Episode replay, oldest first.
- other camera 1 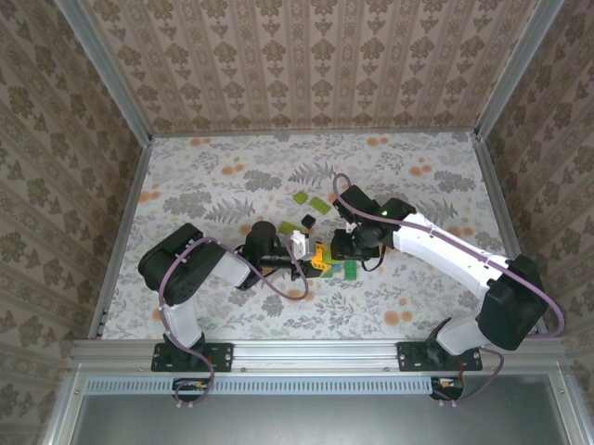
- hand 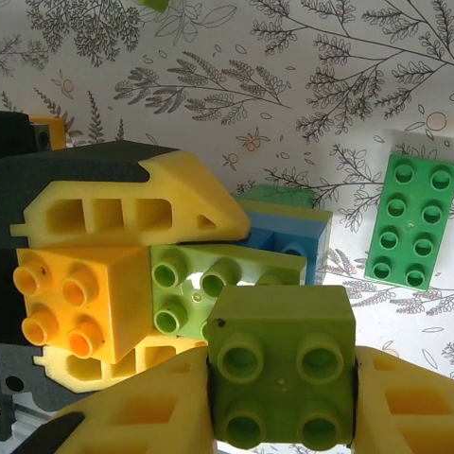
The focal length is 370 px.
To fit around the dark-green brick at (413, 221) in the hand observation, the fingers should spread 3.1 centimeters.
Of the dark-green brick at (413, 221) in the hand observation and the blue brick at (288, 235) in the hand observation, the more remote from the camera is the dark-green brick.
